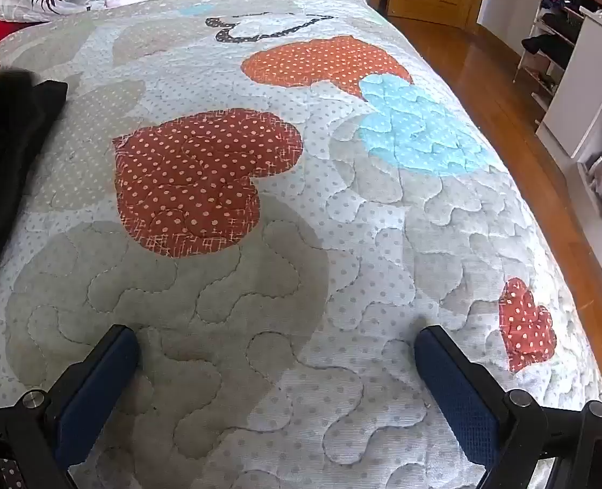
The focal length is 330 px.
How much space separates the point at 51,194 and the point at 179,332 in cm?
10.6

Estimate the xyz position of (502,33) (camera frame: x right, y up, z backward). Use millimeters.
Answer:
(1663, 1651, -1886)

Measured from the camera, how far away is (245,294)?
0.114m

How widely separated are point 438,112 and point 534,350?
0.155 meters

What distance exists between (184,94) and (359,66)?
117mm

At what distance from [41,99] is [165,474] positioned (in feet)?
0.717

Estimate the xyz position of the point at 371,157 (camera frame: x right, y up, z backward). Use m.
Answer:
(0.035, 0.042, -0.156)

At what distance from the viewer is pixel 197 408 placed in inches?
3.52

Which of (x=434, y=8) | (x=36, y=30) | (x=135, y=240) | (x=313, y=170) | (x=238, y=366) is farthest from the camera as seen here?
(x=434, y=8)

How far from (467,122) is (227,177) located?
0.177 m

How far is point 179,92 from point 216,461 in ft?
0.628

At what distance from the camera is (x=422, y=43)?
1.758 metres

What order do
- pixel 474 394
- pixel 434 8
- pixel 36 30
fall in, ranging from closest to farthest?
pixel 474 394
pixel 36 30
pixel 434 8

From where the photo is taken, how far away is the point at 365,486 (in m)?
0.079

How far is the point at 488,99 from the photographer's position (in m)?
1.396

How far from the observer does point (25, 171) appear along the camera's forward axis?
0.444 ft

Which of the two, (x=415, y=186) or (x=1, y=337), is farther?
(x=415, y=186)

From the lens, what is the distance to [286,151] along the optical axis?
152 mm

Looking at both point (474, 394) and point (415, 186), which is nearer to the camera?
point (474, 394)

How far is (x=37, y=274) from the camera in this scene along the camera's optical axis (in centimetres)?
10.8

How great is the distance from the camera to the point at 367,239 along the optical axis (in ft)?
0.431

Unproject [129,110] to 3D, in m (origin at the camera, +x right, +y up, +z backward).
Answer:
(-0.102, 0.080, -0.168)

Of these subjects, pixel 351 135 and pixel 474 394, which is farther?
pixel 351 135
